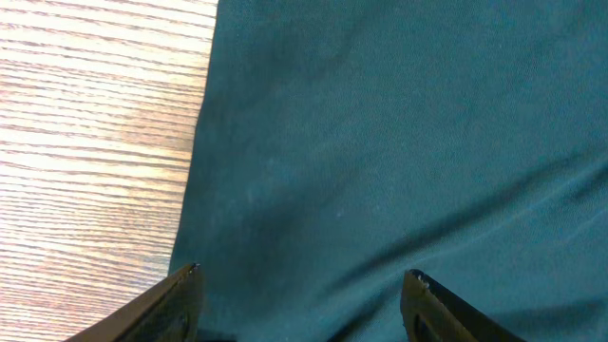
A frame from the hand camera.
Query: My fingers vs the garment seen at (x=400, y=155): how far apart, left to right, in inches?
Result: Right 2.4 inches.
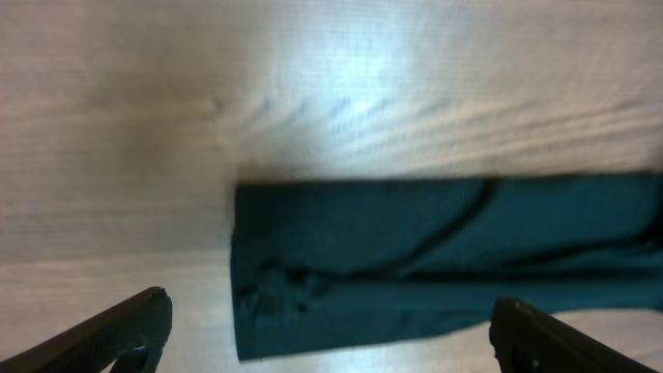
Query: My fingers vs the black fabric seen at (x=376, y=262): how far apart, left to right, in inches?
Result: Right 1.5 inches.
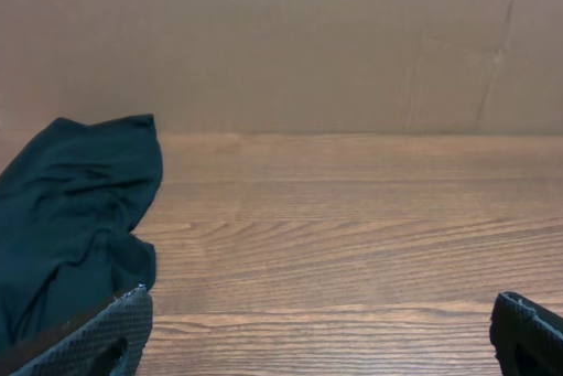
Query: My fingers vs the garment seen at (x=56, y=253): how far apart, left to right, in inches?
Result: Left 8.7 inches.
